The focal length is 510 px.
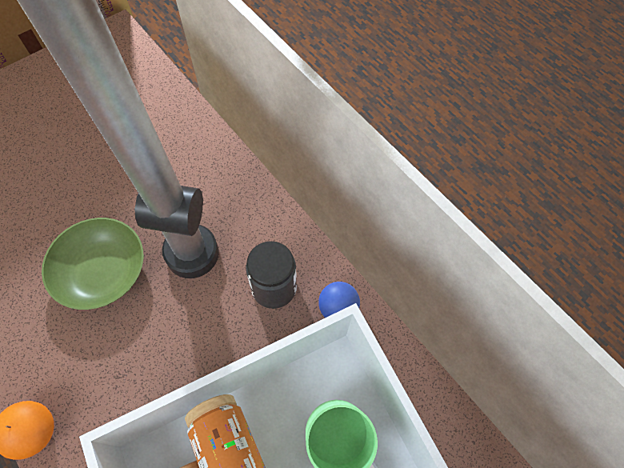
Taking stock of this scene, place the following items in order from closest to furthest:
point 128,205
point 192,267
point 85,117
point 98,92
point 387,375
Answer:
point 98,92 < point 387,375 < point 192,267 < point 128,205 < point 85,117

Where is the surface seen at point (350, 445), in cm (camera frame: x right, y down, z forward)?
(5.4, 29.5, 70.7)

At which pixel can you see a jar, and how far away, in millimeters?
[223,438], 635 millimeters

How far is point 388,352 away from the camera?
32.01 inches

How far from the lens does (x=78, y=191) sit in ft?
3.069

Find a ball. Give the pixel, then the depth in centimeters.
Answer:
(337, 298), 78.3 centimeters

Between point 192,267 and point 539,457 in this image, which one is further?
point 539,457

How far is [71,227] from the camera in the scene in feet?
2.815

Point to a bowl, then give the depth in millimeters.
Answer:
[92,263], 868 millimeters

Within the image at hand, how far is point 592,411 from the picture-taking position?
2.543 ft

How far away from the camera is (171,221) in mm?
703

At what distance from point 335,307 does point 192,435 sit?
27.4 centimetres

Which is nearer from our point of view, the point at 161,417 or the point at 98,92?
the point at 98,92

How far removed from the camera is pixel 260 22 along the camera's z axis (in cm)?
97.0

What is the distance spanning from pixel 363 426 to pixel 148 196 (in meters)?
0.432

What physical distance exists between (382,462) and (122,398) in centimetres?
40.4

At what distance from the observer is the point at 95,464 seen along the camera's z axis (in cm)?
62.5

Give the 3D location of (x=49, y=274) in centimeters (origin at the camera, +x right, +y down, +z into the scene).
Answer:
(-43.3, 6.7, 83.1)

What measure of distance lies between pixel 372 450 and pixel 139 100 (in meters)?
0.497

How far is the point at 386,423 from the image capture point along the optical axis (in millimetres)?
763
